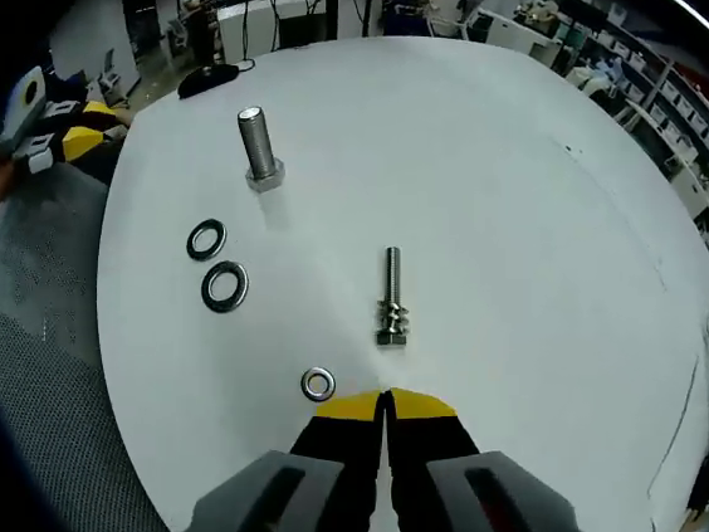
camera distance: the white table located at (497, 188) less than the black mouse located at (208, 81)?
Yes.
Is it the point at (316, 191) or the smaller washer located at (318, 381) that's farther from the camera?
The point at (316, 191).
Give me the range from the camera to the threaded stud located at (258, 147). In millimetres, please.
168 millimetres.
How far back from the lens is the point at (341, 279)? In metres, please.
0.163 metres.
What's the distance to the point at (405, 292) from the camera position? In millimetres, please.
159 millimetres.
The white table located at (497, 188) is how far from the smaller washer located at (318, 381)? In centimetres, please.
20.9 centimetres.
